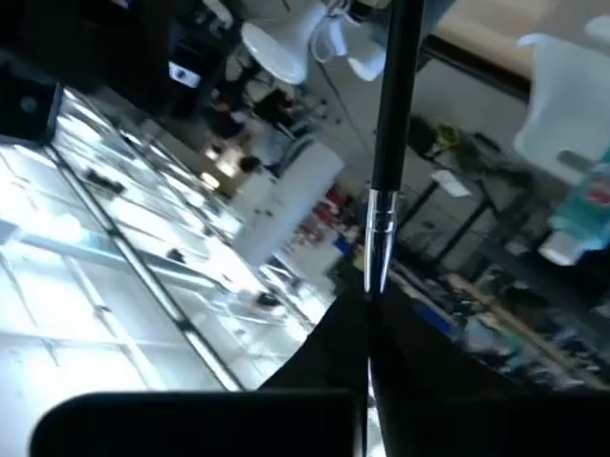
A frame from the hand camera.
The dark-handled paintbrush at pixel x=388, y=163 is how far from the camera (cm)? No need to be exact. about 9 cm
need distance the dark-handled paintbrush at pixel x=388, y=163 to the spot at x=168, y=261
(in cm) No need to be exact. about 495 cm
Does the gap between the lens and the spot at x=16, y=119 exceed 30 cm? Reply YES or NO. NO
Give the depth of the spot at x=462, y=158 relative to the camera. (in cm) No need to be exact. about 312 cm
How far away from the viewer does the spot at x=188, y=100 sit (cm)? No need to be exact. about 27 cm
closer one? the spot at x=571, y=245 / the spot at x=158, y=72 the spot at x=158, y=72
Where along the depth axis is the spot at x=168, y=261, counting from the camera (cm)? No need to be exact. about 479 cm
